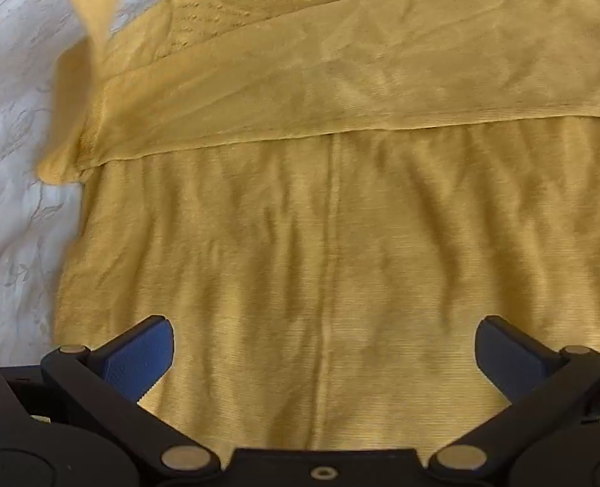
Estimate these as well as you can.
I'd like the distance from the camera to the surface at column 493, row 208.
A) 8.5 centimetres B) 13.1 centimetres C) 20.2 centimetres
C)

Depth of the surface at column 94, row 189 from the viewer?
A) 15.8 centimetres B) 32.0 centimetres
B)

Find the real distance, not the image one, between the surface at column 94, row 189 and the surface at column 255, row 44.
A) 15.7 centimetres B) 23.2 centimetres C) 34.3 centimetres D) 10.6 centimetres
A)

